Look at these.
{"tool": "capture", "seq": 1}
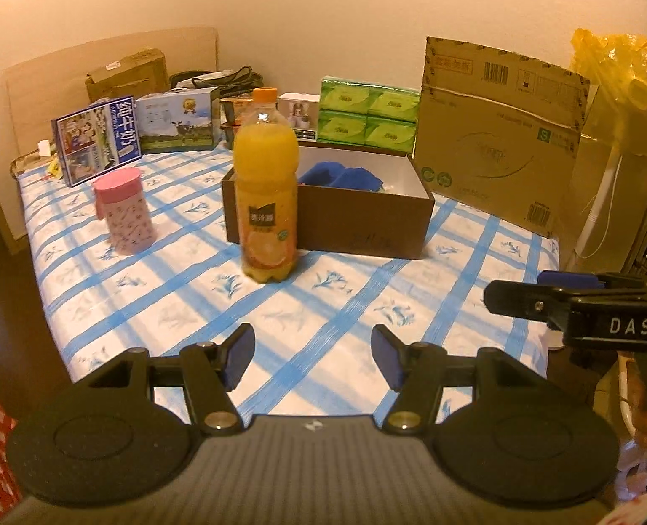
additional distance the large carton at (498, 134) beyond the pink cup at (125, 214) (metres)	0.140
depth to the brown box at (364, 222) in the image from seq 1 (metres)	0.494
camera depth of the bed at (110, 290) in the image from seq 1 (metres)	0.411
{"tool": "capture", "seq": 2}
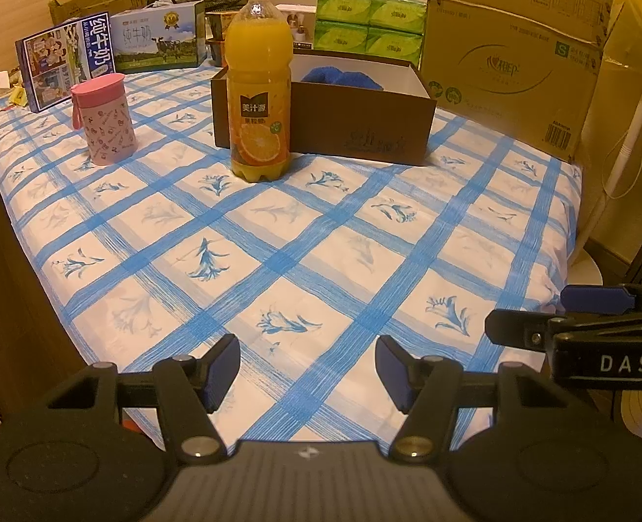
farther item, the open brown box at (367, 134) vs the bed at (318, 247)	open brown box
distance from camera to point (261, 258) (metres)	0.392
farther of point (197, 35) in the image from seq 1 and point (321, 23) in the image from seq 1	point (197, 35) in the image from seq 1
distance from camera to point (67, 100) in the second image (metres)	0.751
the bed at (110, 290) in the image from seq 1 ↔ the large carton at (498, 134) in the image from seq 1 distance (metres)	0.821
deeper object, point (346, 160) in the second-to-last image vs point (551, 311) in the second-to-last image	point (346, 160) in the second-to-last image
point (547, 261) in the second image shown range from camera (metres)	0.415
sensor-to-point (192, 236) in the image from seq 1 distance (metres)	0.545
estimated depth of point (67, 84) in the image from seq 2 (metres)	0.740
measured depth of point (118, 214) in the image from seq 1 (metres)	0.440
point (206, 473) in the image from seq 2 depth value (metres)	0.052
